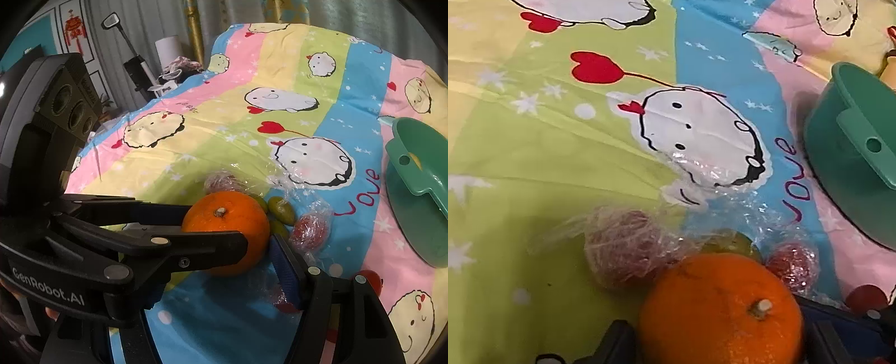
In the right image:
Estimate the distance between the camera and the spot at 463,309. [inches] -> 4.0 inches
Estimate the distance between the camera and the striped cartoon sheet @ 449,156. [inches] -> 5.4 inches
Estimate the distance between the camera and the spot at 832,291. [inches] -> 7.5 inches
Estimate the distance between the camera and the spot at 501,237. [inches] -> 5.0 inches
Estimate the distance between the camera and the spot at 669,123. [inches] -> 8.8 inches
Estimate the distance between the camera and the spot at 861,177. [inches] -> 8.9 inches
